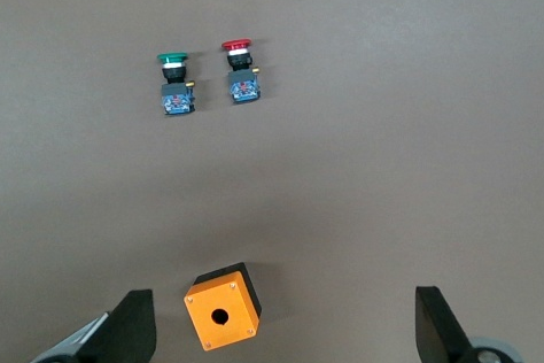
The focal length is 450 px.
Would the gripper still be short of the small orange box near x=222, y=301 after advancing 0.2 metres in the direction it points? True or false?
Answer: True.
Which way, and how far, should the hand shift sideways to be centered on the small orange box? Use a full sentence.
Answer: The side-to-side move that centers the gripper on the small orange box is 0.103 metres to the left.
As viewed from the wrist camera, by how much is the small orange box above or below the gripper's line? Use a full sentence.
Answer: The TCP, moving up or down in the tool frame to center on the small orange box, needs to go 0.197 metres down.
